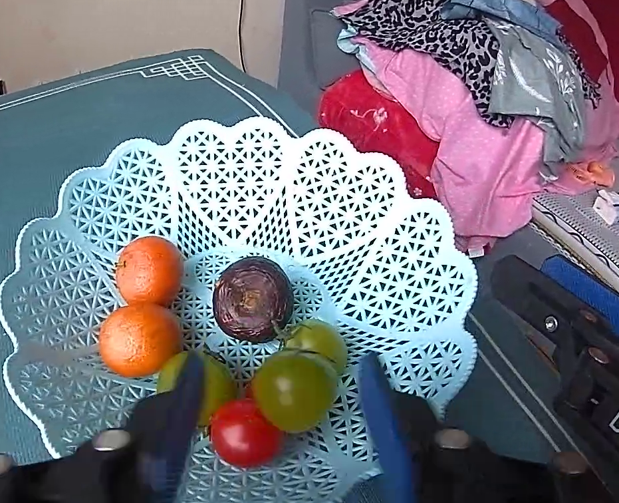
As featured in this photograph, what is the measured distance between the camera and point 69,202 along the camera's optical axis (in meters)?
0.194

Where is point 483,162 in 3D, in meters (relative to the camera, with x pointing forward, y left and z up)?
(1.082, -0.502, 0.256)

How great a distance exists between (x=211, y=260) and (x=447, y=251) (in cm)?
13.3

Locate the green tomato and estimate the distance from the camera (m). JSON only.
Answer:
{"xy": [295, 391], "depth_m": 0.138}

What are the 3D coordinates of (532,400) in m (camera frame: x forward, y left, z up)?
(0.213, -0.139, -0.090)

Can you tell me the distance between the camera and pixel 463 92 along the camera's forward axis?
1068mm

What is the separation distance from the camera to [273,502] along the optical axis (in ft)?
0.370

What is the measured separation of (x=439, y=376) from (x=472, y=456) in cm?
8.5

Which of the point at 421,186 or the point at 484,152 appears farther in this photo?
the point at 421,186

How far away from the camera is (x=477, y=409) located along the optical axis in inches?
8.02

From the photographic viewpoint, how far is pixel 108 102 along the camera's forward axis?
37.4cm

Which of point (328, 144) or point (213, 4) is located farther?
point (213, 4)

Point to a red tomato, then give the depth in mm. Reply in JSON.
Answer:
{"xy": [245, 433], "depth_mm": 138}

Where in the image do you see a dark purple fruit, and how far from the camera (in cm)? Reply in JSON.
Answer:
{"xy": [252, 299], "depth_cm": 19.2}

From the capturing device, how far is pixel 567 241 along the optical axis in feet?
3.241

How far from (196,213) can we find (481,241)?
106.8 centimetres

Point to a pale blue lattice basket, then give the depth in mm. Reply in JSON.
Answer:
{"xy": [284, 143], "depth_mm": 248}

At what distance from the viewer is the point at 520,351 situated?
239 mm

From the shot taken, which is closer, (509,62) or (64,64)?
(509,62)

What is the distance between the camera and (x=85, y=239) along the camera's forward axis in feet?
0.658

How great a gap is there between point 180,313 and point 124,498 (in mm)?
151
